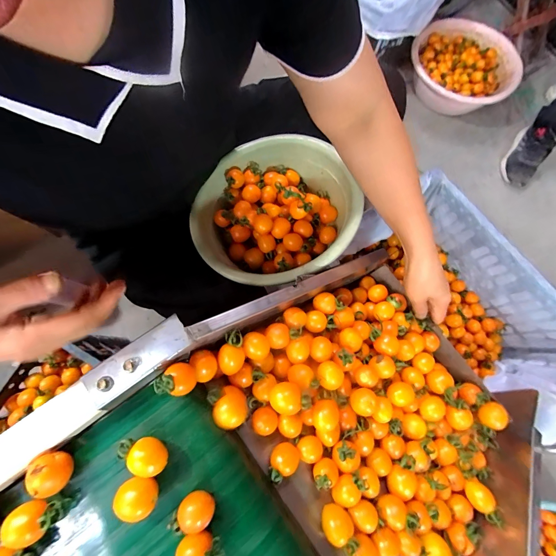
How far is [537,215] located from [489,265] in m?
0.509

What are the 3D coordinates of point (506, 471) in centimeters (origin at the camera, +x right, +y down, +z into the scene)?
(31.3, 26.5, 38.0)

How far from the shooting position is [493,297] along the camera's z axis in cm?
66.0

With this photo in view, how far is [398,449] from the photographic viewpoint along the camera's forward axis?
347 mm

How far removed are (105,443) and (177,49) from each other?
0.342 meters

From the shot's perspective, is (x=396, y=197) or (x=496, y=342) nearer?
(x=396, y=197)

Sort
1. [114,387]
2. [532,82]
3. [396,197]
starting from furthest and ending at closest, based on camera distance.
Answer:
[532,82] → [396,197] → [114,387]

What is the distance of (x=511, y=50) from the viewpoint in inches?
38.17

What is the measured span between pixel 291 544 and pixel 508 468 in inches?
12.86

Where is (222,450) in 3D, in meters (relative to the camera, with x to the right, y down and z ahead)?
(-0.055, 0.171, 0.274)

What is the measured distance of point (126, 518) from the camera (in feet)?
0.754

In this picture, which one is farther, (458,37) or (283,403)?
(458,37)

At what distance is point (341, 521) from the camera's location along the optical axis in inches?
11.40

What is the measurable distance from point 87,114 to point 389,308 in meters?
0.408

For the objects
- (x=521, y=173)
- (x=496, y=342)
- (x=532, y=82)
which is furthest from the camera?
(x=532, y=82)

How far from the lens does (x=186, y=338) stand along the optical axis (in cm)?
26.5

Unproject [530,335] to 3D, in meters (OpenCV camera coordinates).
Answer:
(0.581, 0.131, 0.638)

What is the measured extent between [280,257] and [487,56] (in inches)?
46.96

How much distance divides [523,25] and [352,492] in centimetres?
152.4

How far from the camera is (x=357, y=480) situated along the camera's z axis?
0.306 m

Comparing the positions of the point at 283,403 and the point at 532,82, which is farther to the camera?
the point at 532,82

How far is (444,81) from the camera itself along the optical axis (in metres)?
0.935

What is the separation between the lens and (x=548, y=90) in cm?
101.6
